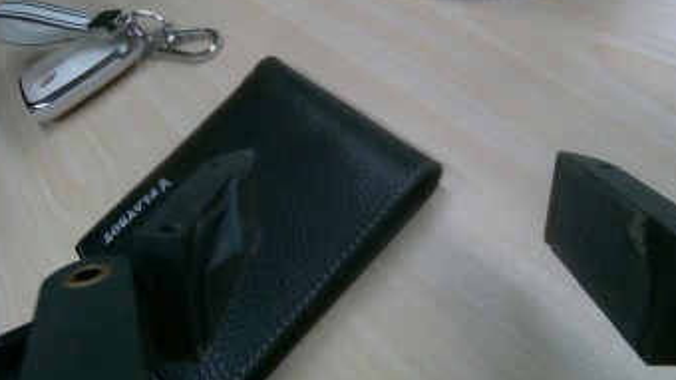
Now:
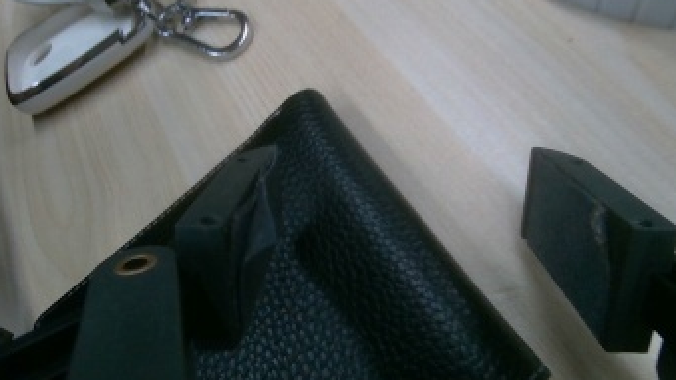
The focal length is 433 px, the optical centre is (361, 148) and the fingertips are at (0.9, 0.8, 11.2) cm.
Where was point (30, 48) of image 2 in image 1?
[38, 76]
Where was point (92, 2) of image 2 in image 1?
[95, 33]
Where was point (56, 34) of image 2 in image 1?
[60, 63]
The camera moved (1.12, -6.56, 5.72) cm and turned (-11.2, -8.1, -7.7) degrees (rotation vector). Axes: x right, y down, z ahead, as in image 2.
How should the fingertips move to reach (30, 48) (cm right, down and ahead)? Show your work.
Match in image 1: (38, 76)
Lens distortion: small
Without the rotation = (38, 76) rotated by (11.2, 8.1, 7.7) degrees = (126, -43)
Shift in x = 126 - 30 = 96 px
Pixels from centre = 126 - 361 = -235 px
Depth = (focal length * move right - pixels from centre * move ahead) / shift = (433 * 1.12 - (-235) * 5.72) / 96 = (484.96 - (-1344.2)) / 96 = 1829.16 / 96 = 19.1 cm
Right of the camera: about -14.8 cm
Down from the camera: about -4.4 cm
From the fingertips = (right, down, depth) - fingertips = (-14.8, -4.4, 19.1) - (0.9, 0.8, 11.2) = (-15.7, -5.2, 7.9) cm
Between the fingers? no
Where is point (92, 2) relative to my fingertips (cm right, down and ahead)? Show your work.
Match in image 1: (95, 33)
Lens distortion: small
Without the rotation = (95, 33) rotated by (11.2, 8.1, 7.7) degrees = (179, -83)
Shift in x = 179 - 92 = 87 px
Pixels from centre = 179 - 361 = -182 px
Depth = (focal length * move right - pixels from centre * move ahead) / shift = (433 * 1.12 - (-182) * 5.72) / 87 = (484.96 - (-1041.04)) / 87 = 1526 / 87 = 17.5 cm
Right of the camera = (x - centre x) * depth / focal length = (92 - 361) * 17.5 / 433 = -10.9 cm
Down from the camera = (y - centre y) * depth / focal length = (2 - 148) * 17.5 / 433 = -5.9 cm
From the fingertips = (right, down, depth) - fingertips = (-10.9, -5.9, 17.5) - (0.9, 0.8, 11.2) = (-11.8, -6.7, 6.3) cm
Between the fingers? no
